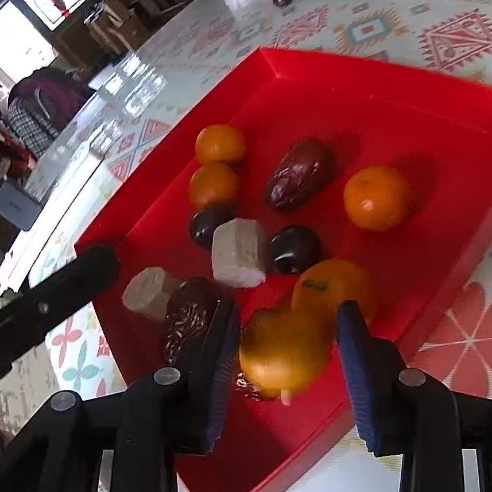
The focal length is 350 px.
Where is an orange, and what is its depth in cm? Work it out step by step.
Pixel: (375, 196)
Edges: (343, 198), (410, 198)
Apparent size = 410 − 343 = 67 px
True size ≈ 3.1 cm
Depth = focal length × true size ÷ apparent size = 350 × 3.1 ÷ 67 = 16.2 cm
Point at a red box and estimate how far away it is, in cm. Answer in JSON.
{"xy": [464, 141], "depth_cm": 17.7}
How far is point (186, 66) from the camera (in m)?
0.444
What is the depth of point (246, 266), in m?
0.172
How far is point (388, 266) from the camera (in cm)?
16.3
